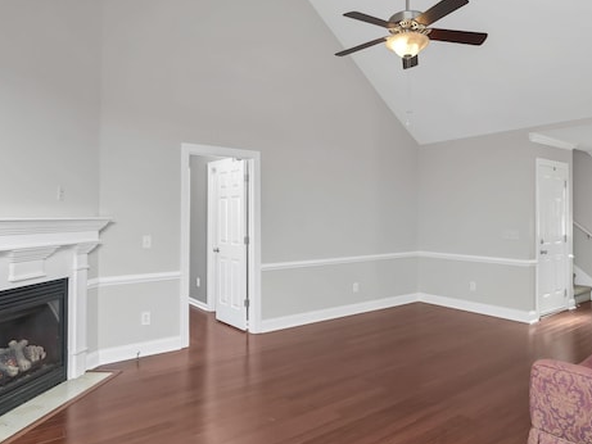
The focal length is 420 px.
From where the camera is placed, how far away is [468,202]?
6080 millimetres

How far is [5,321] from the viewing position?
10.8ft

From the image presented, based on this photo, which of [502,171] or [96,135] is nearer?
[96,135]

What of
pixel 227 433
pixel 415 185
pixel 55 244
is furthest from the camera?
pixel 415 185

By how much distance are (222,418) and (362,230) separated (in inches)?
140

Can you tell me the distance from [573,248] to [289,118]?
540 cm

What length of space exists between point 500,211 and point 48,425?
5.46 meters

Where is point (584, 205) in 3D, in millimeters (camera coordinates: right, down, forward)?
(4827, -267, 6774)

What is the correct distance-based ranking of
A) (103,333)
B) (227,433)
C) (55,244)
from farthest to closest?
(103,333), (55,244), (227,433)

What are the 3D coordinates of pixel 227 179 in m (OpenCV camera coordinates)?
(-0.86, -0.56, 5.52)

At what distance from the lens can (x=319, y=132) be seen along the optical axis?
5.53m

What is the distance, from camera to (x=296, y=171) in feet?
17.5

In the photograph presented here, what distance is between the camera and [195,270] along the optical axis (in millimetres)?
6550

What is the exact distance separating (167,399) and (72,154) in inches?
85.7

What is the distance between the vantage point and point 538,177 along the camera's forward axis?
17.9 feet

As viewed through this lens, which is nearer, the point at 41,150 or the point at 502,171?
the point at 41,150

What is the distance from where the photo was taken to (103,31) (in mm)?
3925

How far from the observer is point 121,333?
4.21m

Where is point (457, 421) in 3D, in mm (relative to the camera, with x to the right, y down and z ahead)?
(1109, 1362, 2872)

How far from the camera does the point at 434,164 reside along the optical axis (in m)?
6.52

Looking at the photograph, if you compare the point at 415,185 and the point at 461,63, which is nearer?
the point at 461,63

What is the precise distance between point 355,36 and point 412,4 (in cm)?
105

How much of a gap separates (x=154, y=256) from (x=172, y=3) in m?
2.54
